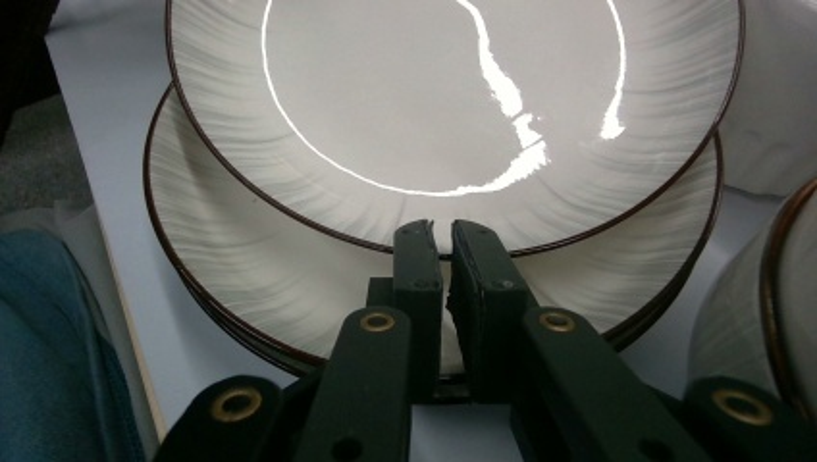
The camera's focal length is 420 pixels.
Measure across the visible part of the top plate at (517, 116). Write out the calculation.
True span: about 14.0 cm
Edges: (197, 127), (713, 127)
Span in pixels = 713 - 197 = 516 px
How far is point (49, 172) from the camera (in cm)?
107.6
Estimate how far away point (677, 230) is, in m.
0.097
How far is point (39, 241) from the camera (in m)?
0.187
